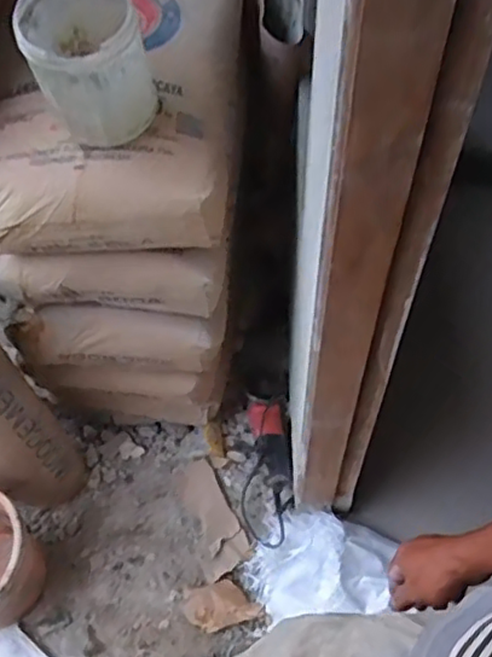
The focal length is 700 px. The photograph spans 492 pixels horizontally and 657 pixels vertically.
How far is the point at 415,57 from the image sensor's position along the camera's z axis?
1.637 ft

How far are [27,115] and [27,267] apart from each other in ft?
0.70

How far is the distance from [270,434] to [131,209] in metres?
0.59

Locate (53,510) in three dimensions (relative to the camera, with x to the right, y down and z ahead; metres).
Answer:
(-0.389, 0.371, 1.417)

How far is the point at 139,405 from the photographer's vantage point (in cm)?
140.7

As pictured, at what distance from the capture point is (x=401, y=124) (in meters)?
0.54

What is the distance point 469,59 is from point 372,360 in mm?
436

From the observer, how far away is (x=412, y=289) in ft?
2.44

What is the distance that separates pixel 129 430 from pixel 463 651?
1.10 metres

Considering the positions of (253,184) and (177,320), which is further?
(253,184)

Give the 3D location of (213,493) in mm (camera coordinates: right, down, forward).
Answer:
(-67, 341, 1417)

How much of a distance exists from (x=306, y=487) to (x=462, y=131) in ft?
2.58

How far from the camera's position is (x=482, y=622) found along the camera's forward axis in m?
0.52

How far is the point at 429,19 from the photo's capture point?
0.48m

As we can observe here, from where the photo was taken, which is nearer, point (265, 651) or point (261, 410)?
point (265, 651)

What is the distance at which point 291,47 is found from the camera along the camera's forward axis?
1274 millimetres

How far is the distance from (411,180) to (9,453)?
0.92m

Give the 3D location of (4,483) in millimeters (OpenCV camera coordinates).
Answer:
(-441, 287, 1292)

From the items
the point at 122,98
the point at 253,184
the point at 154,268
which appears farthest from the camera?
the point at 253,184

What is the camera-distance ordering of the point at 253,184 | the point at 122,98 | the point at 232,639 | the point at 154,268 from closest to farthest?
the point at 122,98
the point at 154,268
the point at 232,639
the point at 253,184

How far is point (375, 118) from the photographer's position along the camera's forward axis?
0.54 m

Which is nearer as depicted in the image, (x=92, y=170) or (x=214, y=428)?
(x=92, y=170)

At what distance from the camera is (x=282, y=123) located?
4.506 ft
